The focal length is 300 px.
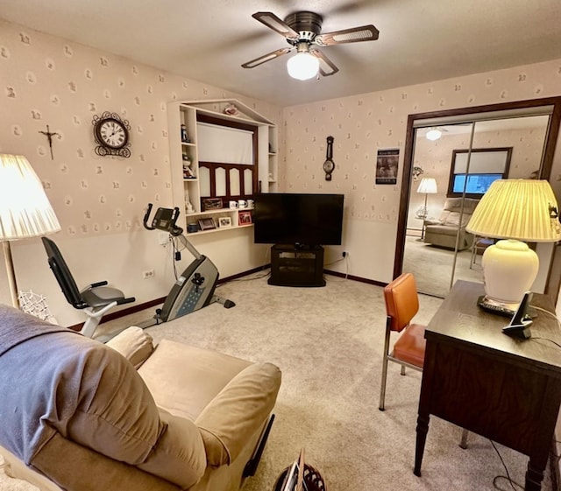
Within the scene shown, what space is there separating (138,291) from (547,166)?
4261mm

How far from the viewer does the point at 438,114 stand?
3.38m

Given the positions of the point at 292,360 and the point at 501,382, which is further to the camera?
the point at 292,360

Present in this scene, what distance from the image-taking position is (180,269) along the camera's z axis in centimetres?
364

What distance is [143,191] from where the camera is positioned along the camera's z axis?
3127 millimetres

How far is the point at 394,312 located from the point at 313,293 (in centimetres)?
216

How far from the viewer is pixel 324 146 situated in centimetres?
434

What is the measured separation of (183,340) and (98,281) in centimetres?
104

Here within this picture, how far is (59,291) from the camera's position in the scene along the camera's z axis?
2.66m

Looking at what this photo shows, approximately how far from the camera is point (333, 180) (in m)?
4.34

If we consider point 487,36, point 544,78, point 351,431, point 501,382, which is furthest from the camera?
point 544,78

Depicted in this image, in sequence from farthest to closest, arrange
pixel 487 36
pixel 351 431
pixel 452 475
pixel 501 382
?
pixel 487 36
pixel 351 431
pixel 452 475
pixel 501 382

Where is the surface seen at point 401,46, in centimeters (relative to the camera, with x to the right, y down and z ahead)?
(99, -163, 248)

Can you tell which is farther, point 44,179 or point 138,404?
point 44,179

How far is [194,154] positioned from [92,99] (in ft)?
3.39

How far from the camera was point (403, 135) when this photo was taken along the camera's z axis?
367 centimetres

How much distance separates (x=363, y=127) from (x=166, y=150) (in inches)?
96.8

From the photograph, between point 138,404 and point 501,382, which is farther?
point 501,382

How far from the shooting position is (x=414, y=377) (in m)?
2.23

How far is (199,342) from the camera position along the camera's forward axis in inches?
105

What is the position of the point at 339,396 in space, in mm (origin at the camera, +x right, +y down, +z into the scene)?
(397, 1012, 2035)

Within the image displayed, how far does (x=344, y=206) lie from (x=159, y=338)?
9.56ft

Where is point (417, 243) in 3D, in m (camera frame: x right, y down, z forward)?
(1.72, -0.02, 3.80)
